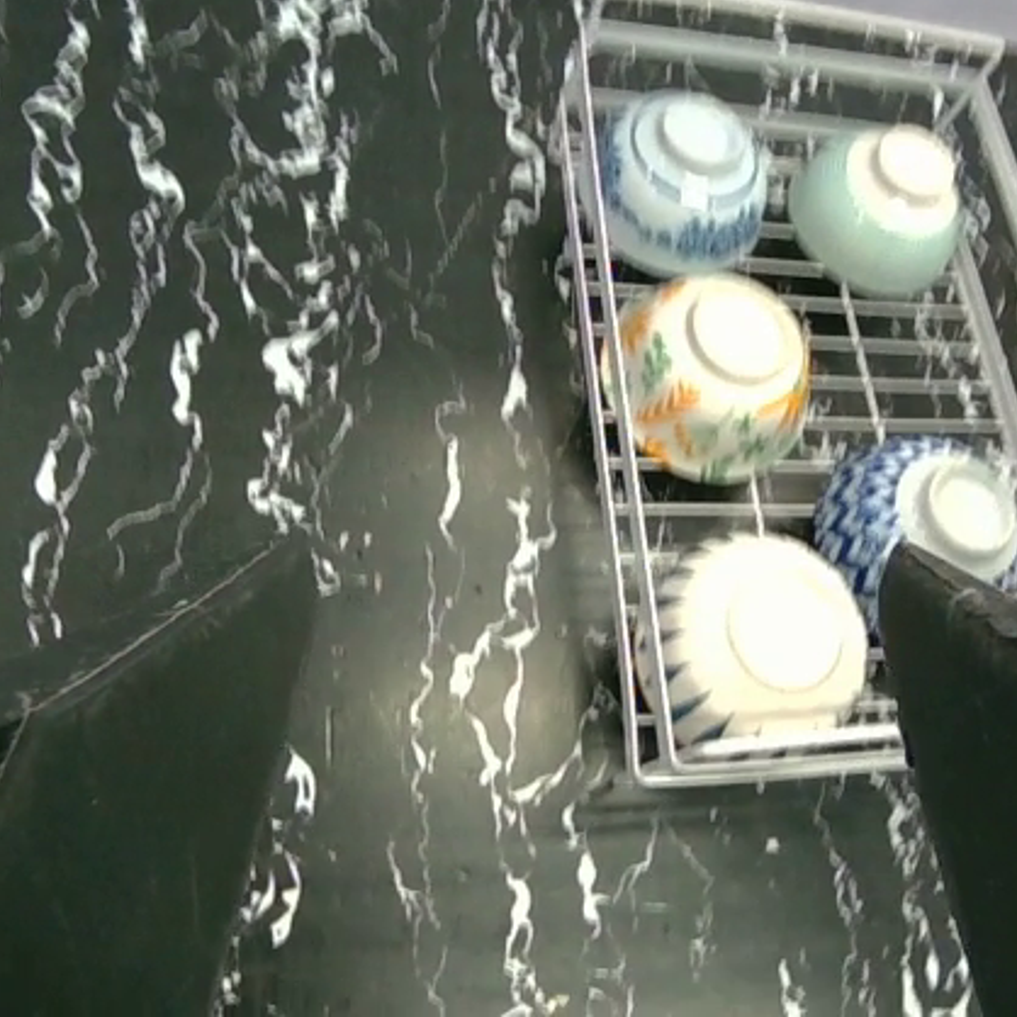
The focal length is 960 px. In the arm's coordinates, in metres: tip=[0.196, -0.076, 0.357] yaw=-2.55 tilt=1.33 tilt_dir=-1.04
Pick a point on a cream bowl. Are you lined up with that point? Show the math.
Cream bowl: pixel (755, 641)
Where the gripper would land if lowered straight down: (413, 785)
Offset right in the image ~ 0.134 m
Offset up in the image ~ 0.054 m
Image right, in the arm's axes = (cos(yaw), sin(yaw)) = (cos(-2.55), sin(-2.55)) = (-0.830, -0.558)
Image up, in the arm's axes = (-sin(yaw), cos(yaw)) = (0.558, -0.830)
Move = offset right * image right + offset up * image up = 0.134 * (-0.830, -0.558) + 0.054 * (0.558, -0.830) = (-0.081, -0.120) m
New position = tip + move = (0.196, -0.076) + (-0.081, -0.120) = (0.115, -0.196) m
Distance to move = sqrt((-0.081)**2 + (-0.120)**2) = 0.145 m
Lined up (within 0.02 m)? 0.145 >= 0.02, so no
